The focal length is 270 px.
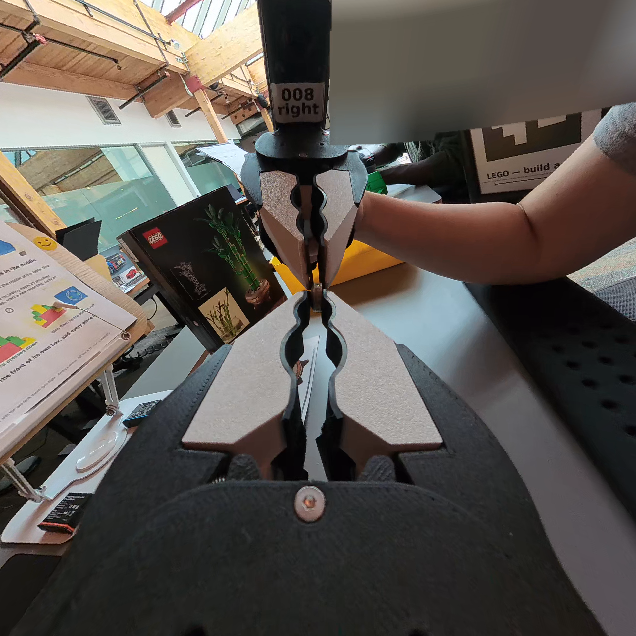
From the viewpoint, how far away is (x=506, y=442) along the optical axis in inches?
8.87

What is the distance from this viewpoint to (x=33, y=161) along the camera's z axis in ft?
12.350

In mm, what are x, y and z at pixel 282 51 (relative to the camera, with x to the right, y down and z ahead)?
(-23, -171, 171)

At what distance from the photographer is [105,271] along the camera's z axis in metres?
1.771

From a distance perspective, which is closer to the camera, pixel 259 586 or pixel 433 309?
pixel 259 586

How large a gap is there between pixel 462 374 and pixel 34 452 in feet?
9.446

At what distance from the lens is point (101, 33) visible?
138.69 inches

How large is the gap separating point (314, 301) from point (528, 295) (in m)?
0.314

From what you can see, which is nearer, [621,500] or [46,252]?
[621,500]

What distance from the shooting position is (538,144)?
46.4 centimetres

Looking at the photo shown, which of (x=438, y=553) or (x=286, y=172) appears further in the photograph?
(x=286, y=172)

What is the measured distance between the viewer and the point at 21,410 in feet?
0.949

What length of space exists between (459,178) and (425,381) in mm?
957

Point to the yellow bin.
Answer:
[358,265]

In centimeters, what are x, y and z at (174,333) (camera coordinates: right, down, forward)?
(-146.5, 16.1, 272.2)

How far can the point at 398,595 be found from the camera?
1.57 inches

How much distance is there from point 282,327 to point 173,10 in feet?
25.788

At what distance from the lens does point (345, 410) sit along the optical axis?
7.2cm
